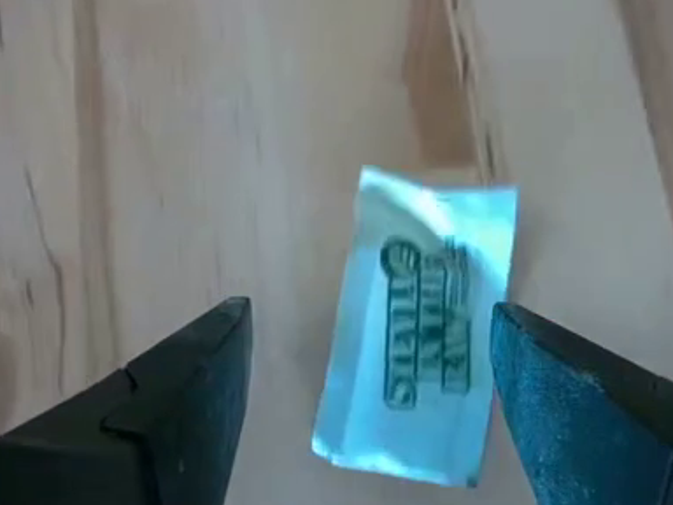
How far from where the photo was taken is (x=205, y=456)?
0.08 m

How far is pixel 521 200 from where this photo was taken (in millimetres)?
130

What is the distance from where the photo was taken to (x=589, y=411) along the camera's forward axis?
0.08m

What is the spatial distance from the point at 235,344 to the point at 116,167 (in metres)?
0.06

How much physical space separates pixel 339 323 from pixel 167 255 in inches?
1.54

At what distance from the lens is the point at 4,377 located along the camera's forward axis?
4.45 inches

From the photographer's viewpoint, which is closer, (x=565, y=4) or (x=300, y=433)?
(x=300, y=433)

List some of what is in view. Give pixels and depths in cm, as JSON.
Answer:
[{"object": "lone Stevia packet", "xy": [421, 328], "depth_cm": 11.9}]

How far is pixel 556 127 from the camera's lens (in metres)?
0.14

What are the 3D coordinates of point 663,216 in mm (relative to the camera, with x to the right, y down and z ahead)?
(77, -8, 133)

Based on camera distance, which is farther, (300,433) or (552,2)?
(552,2)

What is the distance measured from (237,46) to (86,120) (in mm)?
38

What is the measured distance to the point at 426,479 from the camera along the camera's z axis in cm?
11.7

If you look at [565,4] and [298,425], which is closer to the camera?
[298,425]

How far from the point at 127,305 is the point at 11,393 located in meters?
0.03

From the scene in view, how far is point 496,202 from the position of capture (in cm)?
12.2

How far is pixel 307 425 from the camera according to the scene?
0.383 feet

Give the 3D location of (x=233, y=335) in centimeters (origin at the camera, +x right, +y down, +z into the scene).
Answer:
(-1.6, 1.3, 8.9)
